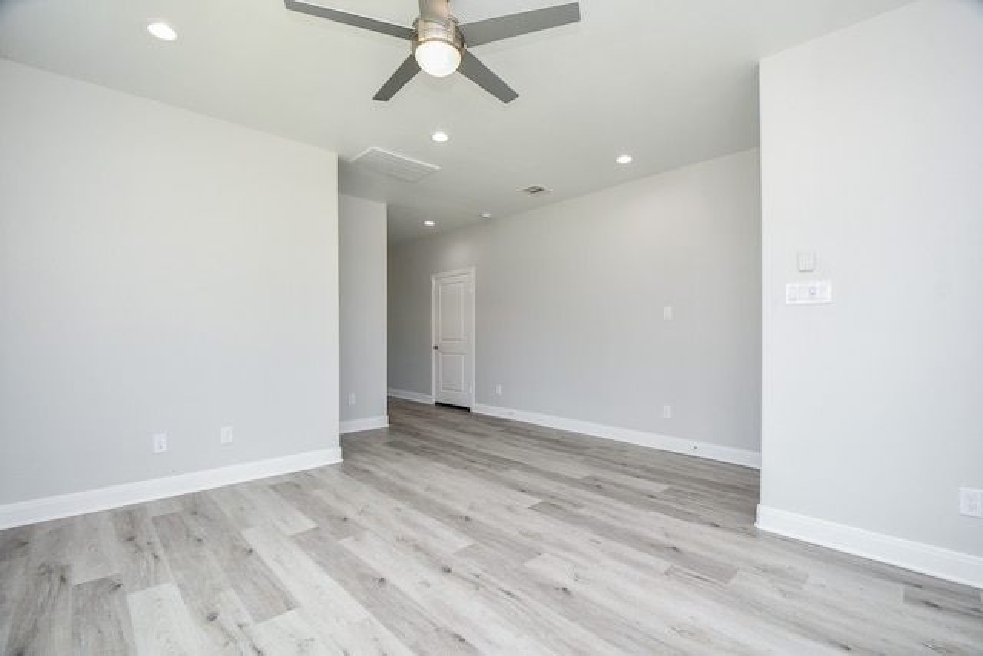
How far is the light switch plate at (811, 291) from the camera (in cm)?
226.4
